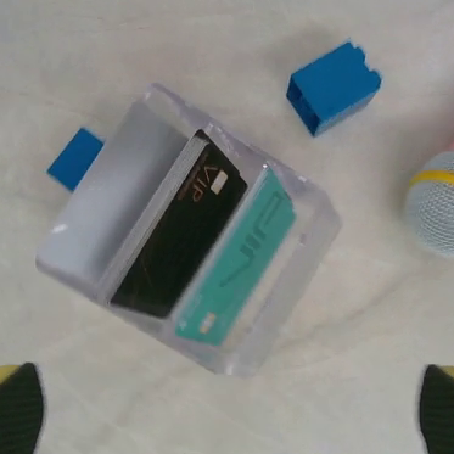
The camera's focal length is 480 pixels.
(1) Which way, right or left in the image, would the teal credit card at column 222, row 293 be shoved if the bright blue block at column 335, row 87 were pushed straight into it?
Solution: left
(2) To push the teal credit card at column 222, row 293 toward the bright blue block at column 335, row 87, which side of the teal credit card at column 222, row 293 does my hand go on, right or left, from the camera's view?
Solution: left
